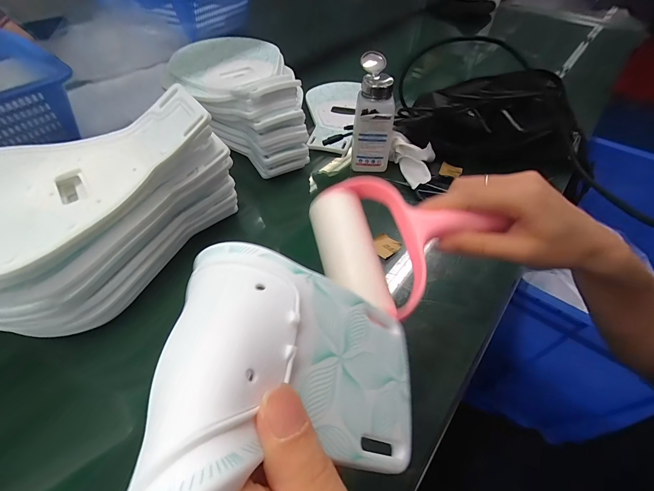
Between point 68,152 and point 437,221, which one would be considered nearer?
point 437,221

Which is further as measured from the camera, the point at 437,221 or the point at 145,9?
the point at 145,9

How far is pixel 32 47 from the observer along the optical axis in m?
0.49

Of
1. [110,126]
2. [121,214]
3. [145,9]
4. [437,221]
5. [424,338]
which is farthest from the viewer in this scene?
[145,9]

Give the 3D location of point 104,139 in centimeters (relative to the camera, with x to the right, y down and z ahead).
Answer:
(-22.7, -10.8, 31.5)

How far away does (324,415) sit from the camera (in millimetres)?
114

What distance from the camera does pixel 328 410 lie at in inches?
4.57

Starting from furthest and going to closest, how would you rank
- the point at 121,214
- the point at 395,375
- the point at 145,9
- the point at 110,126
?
the point at 145,9
the point at 110,126
the point at 121,214
the point at 395,375

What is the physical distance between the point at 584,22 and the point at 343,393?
5.047 feet

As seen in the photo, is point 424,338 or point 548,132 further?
point 548,132

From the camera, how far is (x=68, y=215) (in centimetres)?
26.0

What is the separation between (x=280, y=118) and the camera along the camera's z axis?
0.41 meters

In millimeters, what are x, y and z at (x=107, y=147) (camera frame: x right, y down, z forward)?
(-220, -98, 310)

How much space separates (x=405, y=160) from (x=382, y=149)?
0.05 m

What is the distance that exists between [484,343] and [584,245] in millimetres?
139

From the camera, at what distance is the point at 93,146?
1.020 feet

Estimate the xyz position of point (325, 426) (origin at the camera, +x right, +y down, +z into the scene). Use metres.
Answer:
(0.000, 0.065, 0.112)

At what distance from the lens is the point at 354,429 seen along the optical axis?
0.394 feet

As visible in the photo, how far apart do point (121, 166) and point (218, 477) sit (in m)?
0.31

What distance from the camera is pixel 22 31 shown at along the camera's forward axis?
790 mm

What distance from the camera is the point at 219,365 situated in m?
0.09

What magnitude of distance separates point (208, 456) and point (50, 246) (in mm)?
247

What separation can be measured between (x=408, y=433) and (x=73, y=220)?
289 mm
